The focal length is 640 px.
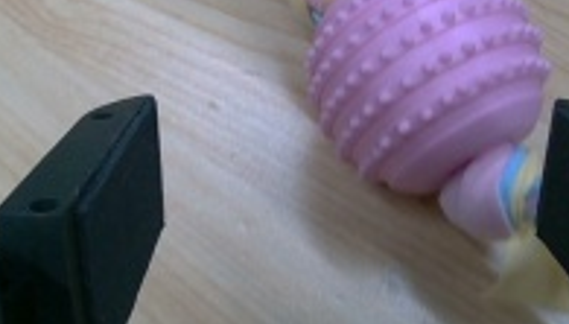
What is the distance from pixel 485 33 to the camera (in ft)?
0.423

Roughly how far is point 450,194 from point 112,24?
0.118 meters

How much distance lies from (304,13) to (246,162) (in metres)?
0.044

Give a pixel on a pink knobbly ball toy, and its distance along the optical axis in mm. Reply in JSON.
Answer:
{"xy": [430, 68], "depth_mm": 128}

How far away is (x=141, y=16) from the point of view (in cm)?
19.9

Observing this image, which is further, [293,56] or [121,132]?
[293,56]

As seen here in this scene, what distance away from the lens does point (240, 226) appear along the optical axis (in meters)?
0.168

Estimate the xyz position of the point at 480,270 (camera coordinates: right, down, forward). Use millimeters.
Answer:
(50, 27, 163)

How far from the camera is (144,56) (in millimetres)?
192

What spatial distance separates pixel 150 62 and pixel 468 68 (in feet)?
0.332

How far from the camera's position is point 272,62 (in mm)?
192

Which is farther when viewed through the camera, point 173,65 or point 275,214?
point 173,65

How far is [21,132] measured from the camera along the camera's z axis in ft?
0.593

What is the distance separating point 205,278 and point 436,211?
0.063m

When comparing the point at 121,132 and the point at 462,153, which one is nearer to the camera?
the point at 121,132

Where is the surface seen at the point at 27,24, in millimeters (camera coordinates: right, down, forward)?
(-80, -43, 198)

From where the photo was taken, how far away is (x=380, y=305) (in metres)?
0.159

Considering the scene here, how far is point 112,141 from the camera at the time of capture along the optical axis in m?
0.084
